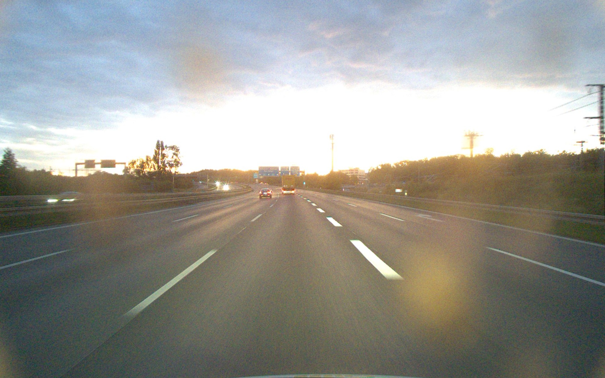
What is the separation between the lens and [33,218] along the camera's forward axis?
21.3 meters

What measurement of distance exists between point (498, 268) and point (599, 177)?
62.2 feet

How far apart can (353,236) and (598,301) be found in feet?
32.6

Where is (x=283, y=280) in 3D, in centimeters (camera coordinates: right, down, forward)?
(-42, 154, 873)

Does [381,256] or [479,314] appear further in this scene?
[381,256]

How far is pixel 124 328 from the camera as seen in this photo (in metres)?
5.66

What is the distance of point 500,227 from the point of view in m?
20.2

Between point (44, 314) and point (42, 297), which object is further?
point (42, 297)

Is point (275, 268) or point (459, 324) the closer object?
point (459, 324)

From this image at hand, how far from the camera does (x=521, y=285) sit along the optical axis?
8.37 metres

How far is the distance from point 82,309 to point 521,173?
34671 mm

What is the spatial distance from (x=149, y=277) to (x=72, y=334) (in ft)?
11.4

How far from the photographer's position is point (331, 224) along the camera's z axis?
21.9m

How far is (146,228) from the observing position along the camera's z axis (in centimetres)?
1982

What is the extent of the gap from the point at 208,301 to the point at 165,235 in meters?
10.7

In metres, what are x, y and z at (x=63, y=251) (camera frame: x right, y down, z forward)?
(-6.07, 1.56, 12.68)

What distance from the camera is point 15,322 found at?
19.2 ft

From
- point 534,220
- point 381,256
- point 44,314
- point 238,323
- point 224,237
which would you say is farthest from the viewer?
point 534,220

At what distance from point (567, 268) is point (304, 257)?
17.7ft

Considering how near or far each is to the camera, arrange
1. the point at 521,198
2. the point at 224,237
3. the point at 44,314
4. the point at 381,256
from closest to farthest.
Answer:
the point at 44,314, the point at 381,256, the point at 224,237, the point at 521,198

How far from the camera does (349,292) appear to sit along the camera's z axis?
7.73 m

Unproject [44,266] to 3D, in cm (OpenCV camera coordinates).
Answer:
(-532, 155, 1032)

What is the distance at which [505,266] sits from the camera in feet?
34.0
